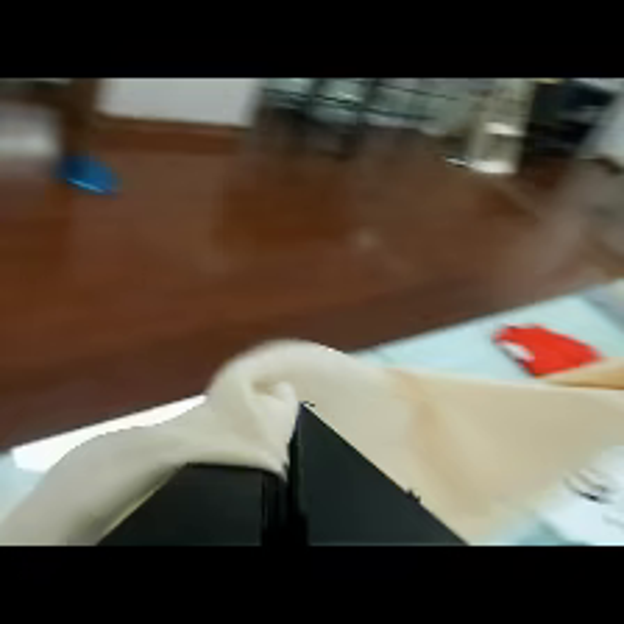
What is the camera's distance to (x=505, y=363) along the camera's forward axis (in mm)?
1322

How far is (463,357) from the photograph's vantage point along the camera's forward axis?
1.28 m

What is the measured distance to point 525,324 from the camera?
4.868 ft

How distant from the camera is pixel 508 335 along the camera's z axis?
1398 millimetres

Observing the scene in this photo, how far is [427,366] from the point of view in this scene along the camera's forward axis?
1.21 m

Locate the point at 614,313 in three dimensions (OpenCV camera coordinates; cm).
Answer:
(83.9, -2.4, 173.4)

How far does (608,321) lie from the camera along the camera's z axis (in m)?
1.68

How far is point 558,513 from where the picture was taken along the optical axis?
1025mm

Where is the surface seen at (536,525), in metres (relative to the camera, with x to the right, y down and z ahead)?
(0.361, 0.298, 0.983)

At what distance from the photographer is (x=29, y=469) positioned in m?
0.77

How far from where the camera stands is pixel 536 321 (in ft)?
4.98

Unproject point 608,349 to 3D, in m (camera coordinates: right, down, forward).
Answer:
(0.739, 0.063, 1.554)
